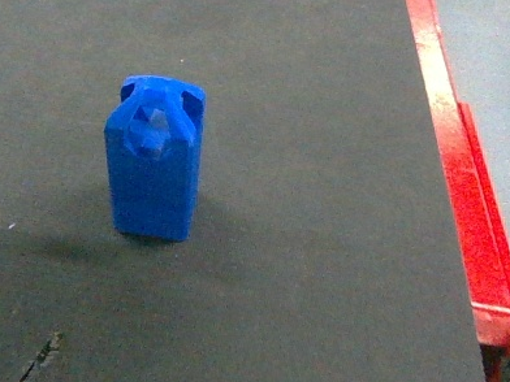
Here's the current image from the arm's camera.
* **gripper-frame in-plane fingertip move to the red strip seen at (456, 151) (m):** right: 0.165, then down: 0.088
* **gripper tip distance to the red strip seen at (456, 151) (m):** 0.374
